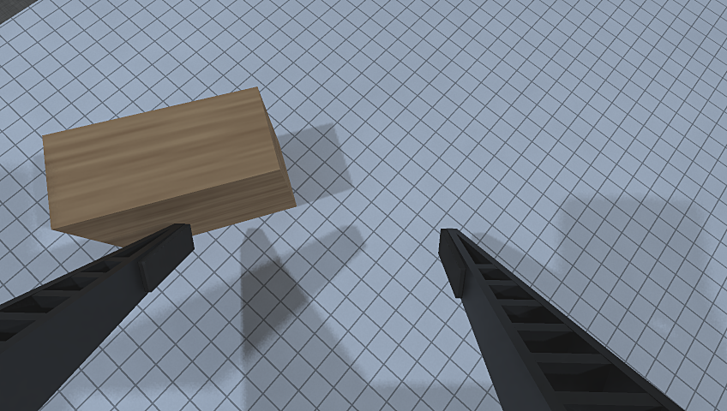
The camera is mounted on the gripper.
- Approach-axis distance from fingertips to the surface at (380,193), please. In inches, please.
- 1.9 inches.
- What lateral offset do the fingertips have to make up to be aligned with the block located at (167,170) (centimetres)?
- Left: 5.0 centimetres.
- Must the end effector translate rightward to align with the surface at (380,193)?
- Yes.
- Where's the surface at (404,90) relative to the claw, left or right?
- Right.
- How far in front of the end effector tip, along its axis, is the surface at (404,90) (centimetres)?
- 8.6 centimetres.
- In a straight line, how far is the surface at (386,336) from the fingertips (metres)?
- 0.061 metres.
